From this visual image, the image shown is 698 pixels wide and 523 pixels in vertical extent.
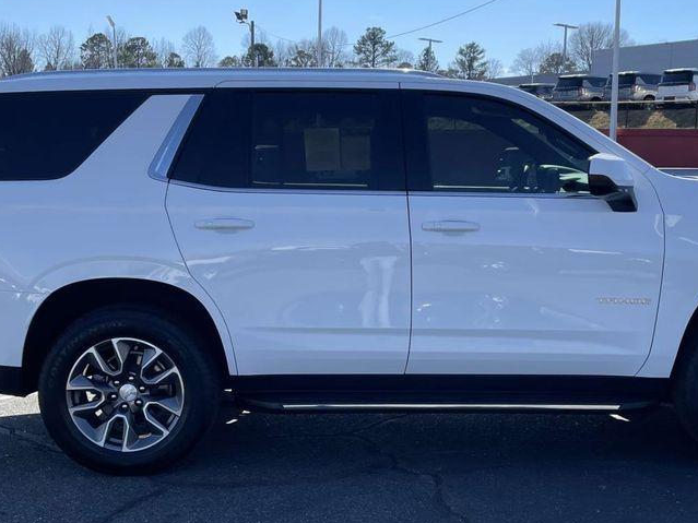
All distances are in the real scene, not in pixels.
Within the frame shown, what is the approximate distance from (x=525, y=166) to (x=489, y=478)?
1618mm

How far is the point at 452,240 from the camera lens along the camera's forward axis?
5024mm

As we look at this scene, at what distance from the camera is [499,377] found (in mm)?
5134

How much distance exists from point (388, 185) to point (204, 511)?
1832 mm

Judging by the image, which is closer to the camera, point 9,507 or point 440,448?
point 9,507

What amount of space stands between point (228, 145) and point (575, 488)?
2.47 m

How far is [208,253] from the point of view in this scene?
200 inches

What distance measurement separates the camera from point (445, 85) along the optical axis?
17.5ft

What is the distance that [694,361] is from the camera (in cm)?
511

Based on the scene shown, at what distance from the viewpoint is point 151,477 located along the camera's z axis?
5.25m

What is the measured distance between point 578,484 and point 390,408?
1027 mm

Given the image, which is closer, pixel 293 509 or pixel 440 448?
pixel 293 509

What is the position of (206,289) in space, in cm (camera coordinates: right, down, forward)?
(-71, 14, 509)

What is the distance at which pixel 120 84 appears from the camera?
17.5 feet

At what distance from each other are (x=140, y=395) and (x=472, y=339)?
1.71 m

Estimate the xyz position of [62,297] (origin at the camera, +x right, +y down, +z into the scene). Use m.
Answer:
(-1.46, 0.19, 5.24)

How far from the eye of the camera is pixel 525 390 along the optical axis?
5.17m

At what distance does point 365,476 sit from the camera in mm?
5228

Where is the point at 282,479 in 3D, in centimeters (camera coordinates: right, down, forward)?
(-34, 112, 519)

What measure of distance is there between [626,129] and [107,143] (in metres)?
35.5
